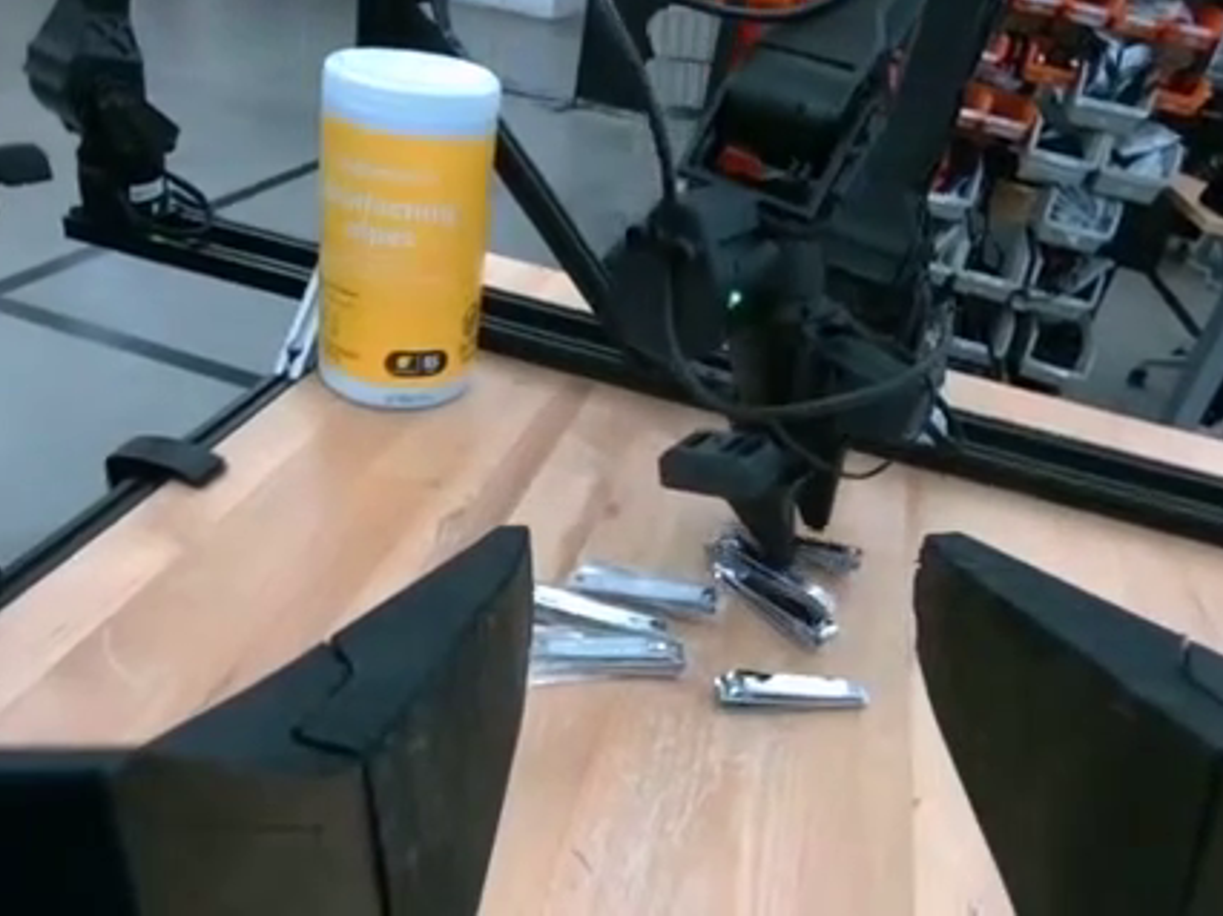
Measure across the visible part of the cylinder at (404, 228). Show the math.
Actual size ≈ 10.0 cm
Edge pixels: (322, 225), (485, 232)
Apparent size = √((485 - 322)² + (232 - 225)²) = 163 px
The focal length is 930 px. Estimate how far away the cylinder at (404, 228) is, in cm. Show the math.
Distance = focal length · actual size / apparent size = 930 · 10.0 / 163 = 57.1 cm
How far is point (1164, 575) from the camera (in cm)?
60.1
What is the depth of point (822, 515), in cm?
55.4
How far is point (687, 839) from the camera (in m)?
0.379
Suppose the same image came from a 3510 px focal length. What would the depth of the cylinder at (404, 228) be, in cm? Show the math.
Distance = focal length · actual size / apparent size = 3510 · 10.0 / 163 = 215.3 cm
